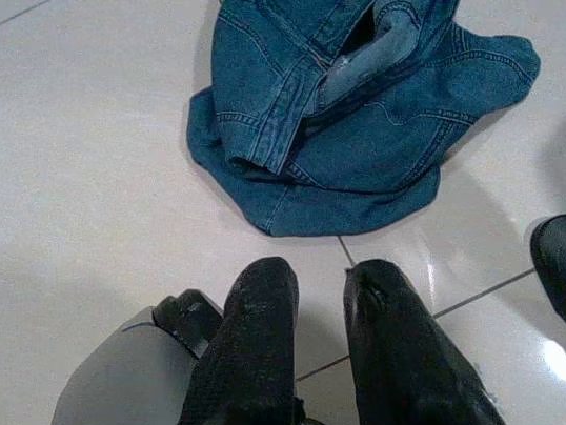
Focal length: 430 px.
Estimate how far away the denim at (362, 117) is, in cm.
46.4
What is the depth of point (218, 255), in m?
0.486
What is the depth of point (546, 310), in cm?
48.3
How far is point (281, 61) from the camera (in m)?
0.460
